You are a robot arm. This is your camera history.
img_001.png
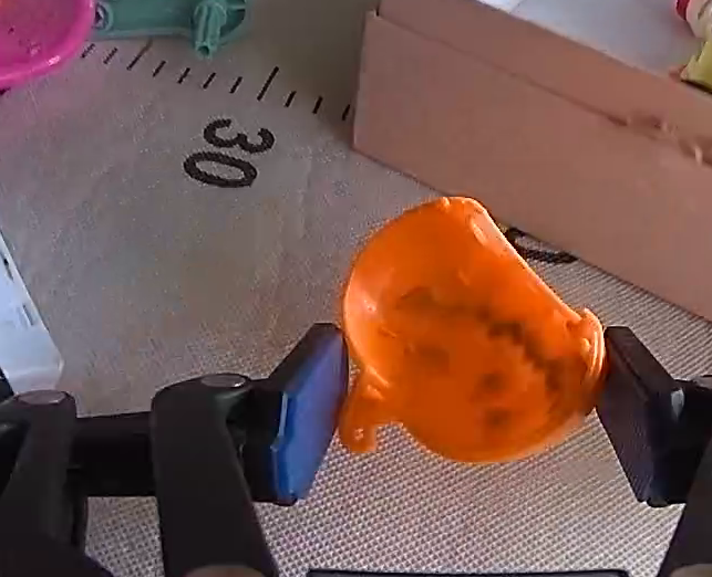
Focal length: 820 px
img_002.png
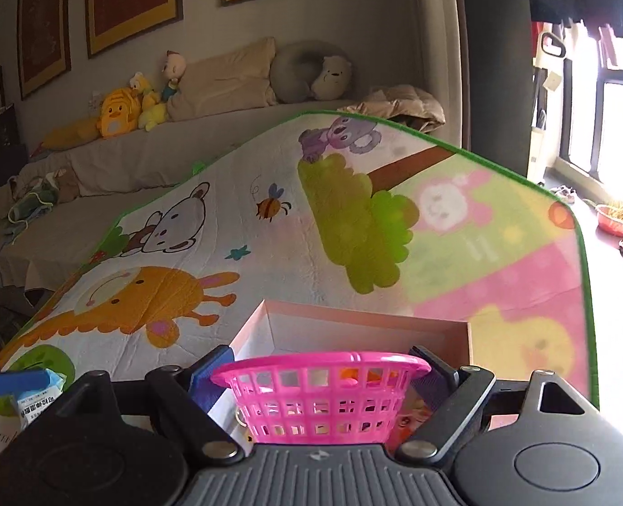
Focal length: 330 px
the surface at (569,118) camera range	255 centimetres
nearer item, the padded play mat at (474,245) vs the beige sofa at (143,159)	The padded play mat
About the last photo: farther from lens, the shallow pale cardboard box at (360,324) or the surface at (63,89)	The surface at (63,89)
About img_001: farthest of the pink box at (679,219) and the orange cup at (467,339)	The pink box
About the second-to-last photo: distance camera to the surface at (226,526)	7 centimetres
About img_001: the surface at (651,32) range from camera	33 centimetres
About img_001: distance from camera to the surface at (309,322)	22 centimetres
